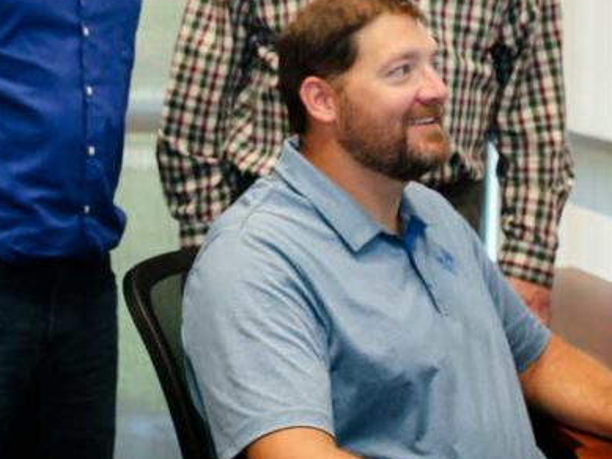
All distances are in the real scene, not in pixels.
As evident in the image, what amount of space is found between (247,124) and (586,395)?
919 mm

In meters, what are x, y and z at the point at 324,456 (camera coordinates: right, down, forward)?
(0.02, 0.24, 1.71)

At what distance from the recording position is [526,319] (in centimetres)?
222

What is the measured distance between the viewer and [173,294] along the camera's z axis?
2.04 meters

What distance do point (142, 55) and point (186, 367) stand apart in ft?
8.13

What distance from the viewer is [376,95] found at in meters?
2.08

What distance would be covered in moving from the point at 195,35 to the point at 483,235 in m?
1.92

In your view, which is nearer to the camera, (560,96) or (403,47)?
(403,47)

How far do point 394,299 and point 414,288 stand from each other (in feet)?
0.14

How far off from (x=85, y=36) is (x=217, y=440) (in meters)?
0.88

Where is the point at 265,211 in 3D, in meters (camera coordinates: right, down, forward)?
(-0.05, -0.02, 1.99)

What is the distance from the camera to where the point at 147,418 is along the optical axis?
4419 millimetres

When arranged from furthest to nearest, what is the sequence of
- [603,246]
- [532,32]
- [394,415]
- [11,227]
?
[603,246]
[532,32]
[11,227]
[394,415]

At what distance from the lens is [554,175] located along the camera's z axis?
9.50 feet

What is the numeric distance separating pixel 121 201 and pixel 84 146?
1812 mm

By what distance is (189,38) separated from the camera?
2.78 m

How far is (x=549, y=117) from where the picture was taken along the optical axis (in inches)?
114

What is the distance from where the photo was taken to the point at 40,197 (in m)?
2.41

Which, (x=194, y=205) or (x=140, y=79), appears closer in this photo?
(x=194, y=205)

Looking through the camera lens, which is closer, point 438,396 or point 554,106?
point 438,396

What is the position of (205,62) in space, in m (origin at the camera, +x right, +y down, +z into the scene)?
(-0.17, -0.29, 2.76)

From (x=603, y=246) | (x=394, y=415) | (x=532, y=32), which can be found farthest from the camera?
(x=603, y=246)

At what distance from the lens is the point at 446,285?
2.05 meters
